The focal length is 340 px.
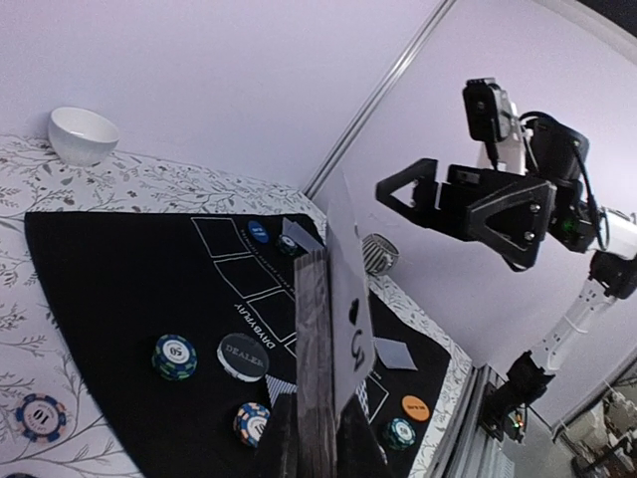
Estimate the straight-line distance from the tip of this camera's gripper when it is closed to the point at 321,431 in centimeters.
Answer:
2.5

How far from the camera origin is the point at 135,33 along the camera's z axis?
0.42 metres

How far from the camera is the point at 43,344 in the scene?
211 mm

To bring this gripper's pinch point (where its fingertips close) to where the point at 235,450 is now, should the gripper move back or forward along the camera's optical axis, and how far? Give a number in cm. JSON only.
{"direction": "forward", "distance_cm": 15.7}

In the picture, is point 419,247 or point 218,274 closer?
point 218,274

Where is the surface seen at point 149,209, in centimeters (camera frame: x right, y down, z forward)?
(-25.0, -3.8, 47.2)

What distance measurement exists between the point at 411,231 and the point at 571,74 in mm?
642

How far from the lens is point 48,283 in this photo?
0.25 metres

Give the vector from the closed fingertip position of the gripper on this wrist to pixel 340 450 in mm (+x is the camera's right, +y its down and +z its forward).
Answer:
(5, -6, -31)

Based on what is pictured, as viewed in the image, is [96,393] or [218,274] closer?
[96,393]

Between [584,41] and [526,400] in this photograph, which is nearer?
[526,400]

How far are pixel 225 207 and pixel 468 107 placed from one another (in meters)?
0.48

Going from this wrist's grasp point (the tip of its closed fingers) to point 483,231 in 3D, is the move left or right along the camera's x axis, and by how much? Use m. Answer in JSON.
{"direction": "right", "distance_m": 0.112}

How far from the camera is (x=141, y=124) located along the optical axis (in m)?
0.55

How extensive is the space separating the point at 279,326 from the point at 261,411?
15.8 centimetres

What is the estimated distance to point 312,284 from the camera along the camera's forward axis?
0.10 m

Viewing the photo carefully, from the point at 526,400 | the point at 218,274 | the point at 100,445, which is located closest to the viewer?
the point at 100,445

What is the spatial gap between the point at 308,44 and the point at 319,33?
39 mm

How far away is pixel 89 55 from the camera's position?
39.0 centimetres

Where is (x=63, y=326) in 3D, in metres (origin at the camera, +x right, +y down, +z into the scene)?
(-0.221, 0.080, 0.234)

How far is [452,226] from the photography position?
12.30 inches

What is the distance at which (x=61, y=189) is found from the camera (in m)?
0.36

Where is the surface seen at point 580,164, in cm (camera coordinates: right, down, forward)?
(27.6, -7.3, 27.4)

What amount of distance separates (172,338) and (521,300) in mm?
795

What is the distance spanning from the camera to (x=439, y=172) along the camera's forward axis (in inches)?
34.30

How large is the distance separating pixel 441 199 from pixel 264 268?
1.011 ft

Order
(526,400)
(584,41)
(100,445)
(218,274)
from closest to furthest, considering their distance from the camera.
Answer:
(100,445) → (218,274) → (526,400) → (584,41)
